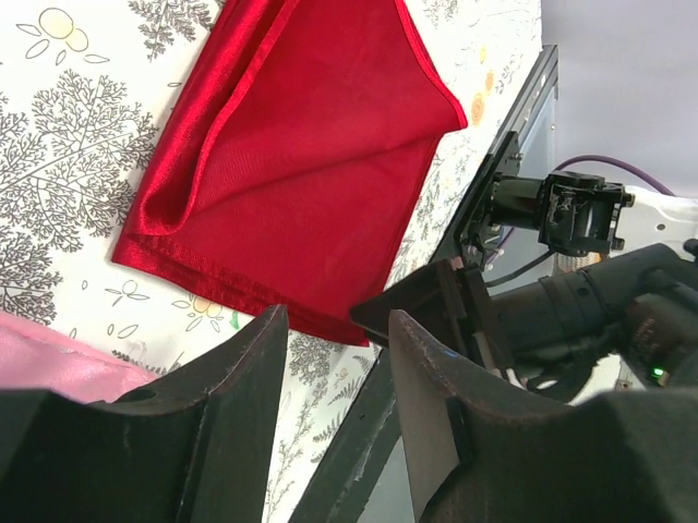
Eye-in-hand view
Input: Is the gap between the camera and the surface at (406, 356) smaller than 8.1 inches?
Output: Yes
Input: how far away is the surface at (658, 229) from the camera in this shot
(Unit: inches)
Output: 16.2 inches
Input: The surface at (470, 284) or the surface at (496, 203): which one is farther away from the camera?
Output: The surface at (496, 203)
